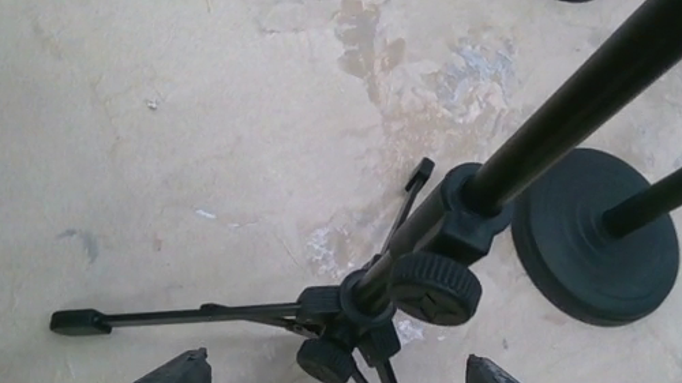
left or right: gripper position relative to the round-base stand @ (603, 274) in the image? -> Left
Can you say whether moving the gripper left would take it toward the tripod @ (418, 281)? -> No
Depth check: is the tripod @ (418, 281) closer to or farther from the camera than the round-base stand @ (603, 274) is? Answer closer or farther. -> Closer
